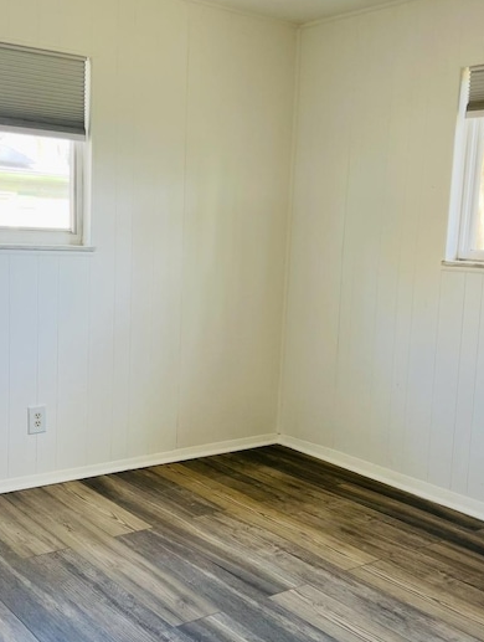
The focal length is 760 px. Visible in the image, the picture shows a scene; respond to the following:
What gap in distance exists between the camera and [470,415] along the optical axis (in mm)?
3446

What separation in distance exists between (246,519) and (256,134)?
6.78ft

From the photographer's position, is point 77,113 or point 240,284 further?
point 240,284

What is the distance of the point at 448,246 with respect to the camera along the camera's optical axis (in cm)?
351

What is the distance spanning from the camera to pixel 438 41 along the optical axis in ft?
11.5

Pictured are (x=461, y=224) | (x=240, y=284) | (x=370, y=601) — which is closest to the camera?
(x=370, y=601)

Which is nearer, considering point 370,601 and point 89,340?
point 370,601

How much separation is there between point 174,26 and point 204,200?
2.82 ft

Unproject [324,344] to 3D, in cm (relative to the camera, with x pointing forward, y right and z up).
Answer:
(416, 45, -13)

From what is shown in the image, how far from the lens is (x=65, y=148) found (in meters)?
3.58

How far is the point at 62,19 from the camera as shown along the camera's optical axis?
11.2 feet

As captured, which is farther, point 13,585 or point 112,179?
point 112,179

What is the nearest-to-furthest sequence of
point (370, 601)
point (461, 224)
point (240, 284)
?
point (370, 601) → point (461, 224) → point (240, 284)

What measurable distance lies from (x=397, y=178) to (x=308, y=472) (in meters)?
1.57

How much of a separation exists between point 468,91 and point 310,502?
6.59 ft

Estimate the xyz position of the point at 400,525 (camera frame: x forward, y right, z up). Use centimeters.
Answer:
(328, 69, -89)

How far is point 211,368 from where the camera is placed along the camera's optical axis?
4151mm

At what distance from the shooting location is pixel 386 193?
3774mm

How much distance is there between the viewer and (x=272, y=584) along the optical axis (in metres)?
2.69

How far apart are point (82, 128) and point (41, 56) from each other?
1.15ft

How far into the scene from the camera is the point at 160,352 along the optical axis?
3941 millimetres

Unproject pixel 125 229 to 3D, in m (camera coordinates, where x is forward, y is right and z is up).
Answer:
(3.73, -0.57, 0.45)

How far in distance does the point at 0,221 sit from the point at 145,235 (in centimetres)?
71
